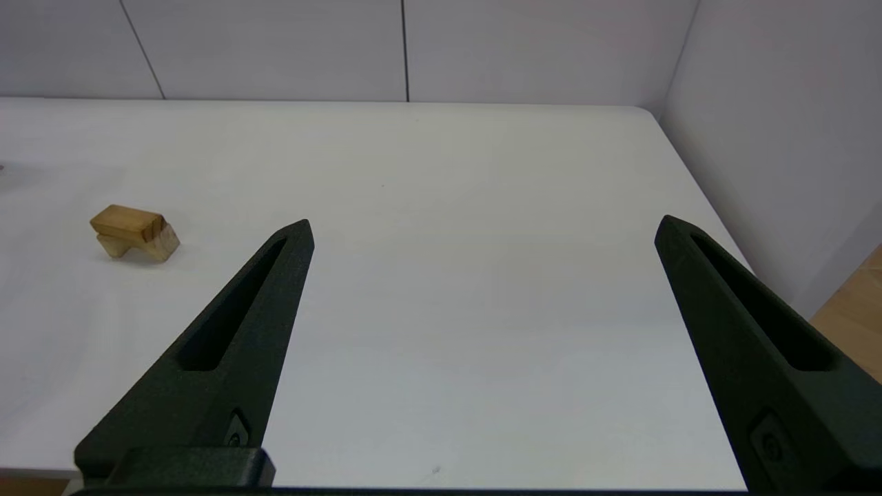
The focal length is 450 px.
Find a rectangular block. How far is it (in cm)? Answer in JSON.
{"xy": [127, 223], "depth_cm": 41.2}
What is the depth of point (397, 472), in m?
0.29
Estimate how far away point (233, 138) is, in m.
0.63
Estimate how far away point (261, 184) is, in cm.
53.9
